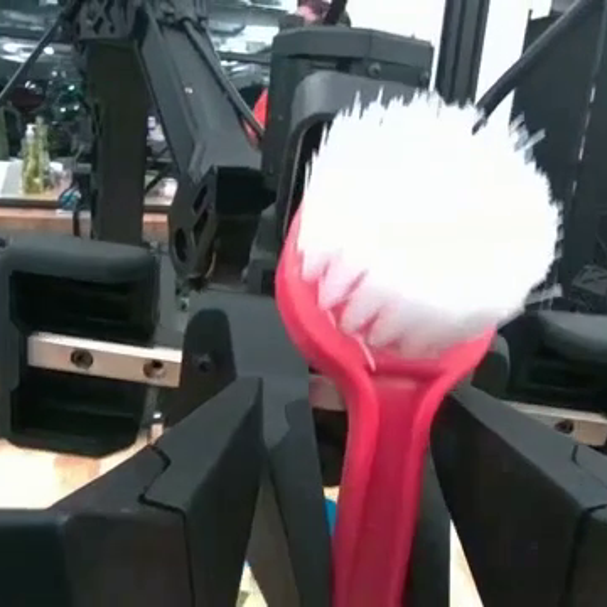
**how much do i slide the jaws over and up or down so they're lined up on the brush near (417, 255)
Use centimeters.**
To center the brush near (417, 255) on the tool axis, the gripper moves 0.7 centimetres right and 3.5 centimetres up.

